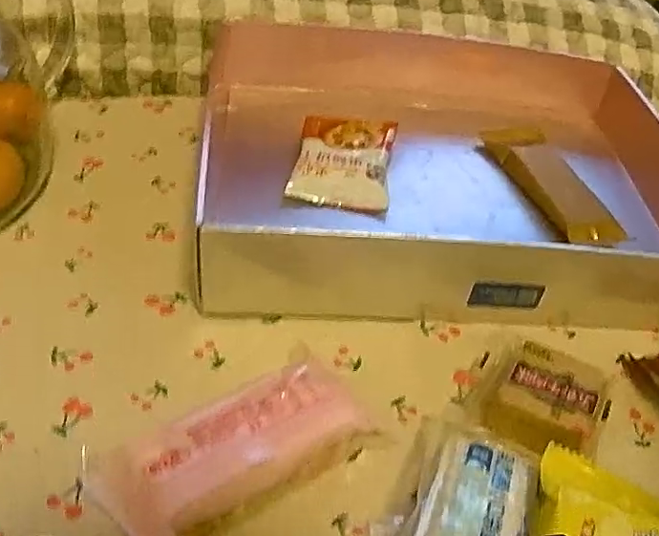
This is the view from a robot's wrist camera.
what depth is the tray seen at column 460, row 288 at

0.286 meters

The spot at pixel column 651, row 512 closer than the spot at pixel column 140, row 169? Write 1 for yes and 0 for no.

1

Distance of the spot at pixel column 651, row 512 relative to the tray seen at column 460, row 288?

0.118 meters

